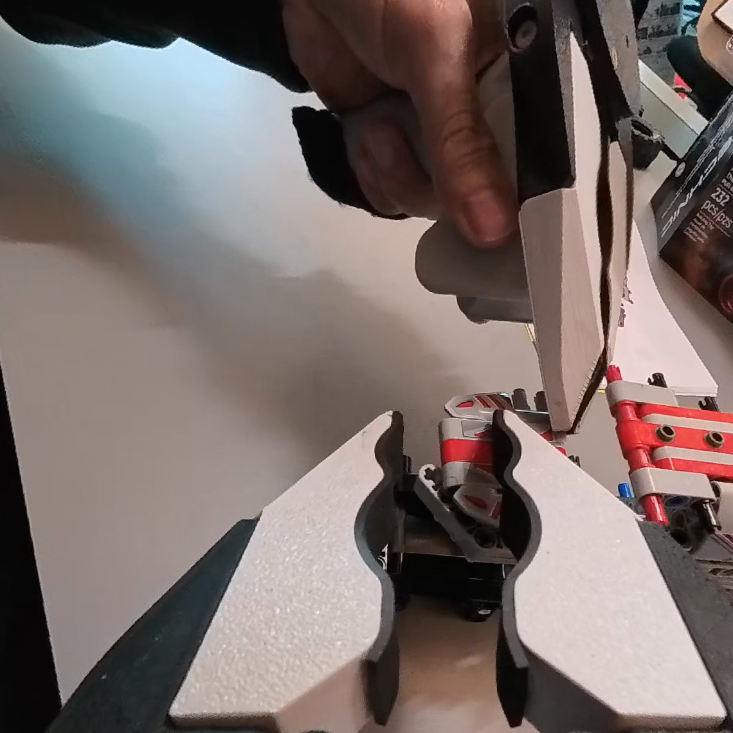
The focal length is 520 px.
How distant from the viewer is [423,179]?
0.195m

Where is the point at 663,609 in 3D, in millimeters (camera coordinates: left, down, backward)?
(-43, 35, -65)

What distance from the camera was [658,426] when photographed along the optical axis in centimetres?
13.5

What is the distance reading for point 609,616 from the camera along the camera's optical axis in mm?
65

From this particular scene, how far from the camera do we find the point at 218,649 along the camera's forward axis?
0.068 meters

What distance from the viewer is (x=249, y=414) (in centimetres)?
22.1

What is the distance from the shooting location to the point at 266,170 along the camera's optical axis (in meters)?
0.344

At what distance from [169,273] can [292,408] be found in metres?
0.090

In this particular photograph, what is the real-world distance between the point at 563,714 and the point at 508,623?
0.014 metres

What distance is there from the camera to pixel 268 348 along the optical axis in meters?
0.248

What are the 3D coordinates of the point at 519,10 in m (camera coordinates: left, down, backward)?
(-0.039, -0.084, -0.140)

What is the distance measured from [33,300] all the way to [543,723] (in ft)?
0.799

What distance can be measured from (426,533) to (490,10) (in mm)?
156

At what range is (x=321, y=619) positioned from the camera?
7.1 centimetres

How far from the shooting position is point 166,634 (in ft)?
0.235

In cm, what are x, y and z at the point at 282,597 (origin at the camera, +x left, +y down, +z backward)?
(1.3, 3.5, -7.6)

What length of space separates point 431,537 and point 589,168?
114 mm
